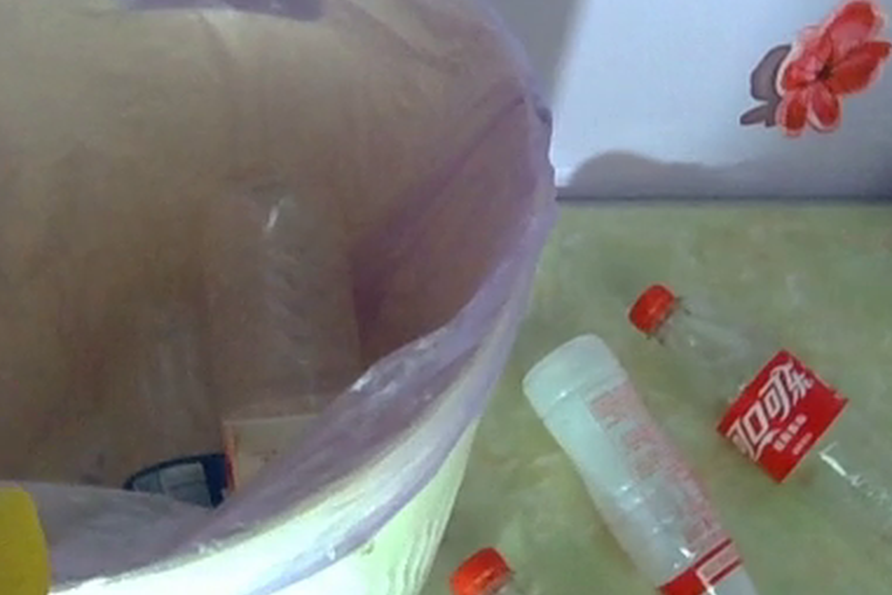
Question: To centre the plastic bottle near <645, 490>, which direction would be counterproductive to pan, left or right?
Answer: left

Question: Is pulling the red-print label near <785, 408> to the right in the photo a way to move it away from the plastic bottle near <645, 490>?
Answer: yes

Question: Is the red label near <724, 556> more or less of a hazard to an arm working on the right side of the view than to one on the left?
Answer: more

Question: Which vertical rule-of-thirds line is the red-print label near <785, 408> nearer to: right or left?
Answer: right

